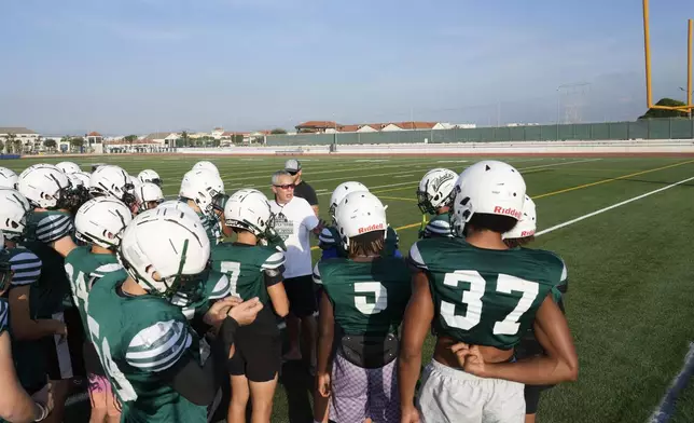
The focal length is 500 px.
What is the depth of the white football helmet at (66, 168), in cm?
679.5
